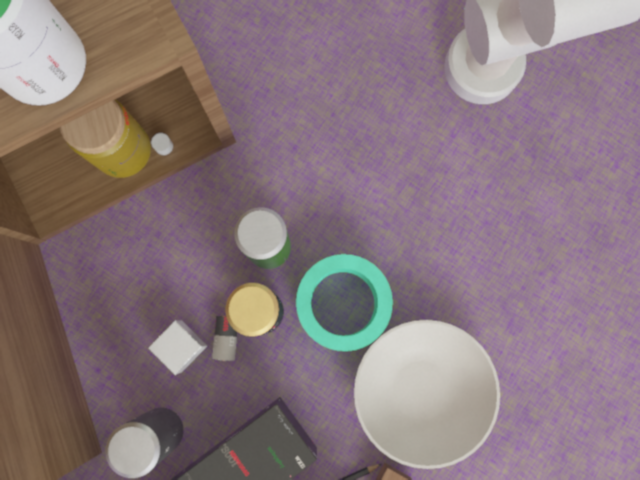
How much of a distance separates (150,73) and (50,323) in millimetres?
357

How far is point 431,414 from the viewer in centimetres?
81.3

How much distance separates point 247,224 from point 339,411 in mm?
261

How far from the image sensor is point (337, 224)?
0.844 meters

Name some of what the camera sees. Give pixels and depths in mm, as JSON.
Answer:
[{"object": "can", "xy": [254, 310], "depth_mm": 697}, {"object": "cube", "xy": [177, 346], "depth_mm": 783}]

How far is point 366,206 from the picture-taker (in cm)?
84.7

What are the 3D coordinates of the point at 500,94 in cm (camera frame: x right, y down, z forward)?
(21.5, -17.3, 83.2)

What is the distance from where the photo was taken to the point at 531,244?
2.764ft

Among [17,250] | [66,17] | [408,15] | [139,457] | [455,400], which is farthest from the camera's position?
[408,15]

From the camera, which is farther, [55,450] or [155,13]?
[55,450]

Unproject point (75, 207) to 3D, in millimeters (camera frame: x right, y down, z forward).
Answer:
(-290, -38, 827)

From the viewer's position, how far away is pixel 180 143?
838 millimetres

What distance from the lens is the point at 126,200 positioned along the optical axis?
0.846 metres

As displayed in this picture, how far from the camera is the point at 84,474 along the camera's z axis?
806mm

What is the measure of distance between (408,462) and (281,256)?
0.265 m

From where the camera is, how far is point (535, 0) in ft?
1.884

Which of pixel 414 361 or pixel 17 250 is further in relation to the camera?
pixel 414 361

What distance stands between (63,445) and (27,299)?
0.518 ft
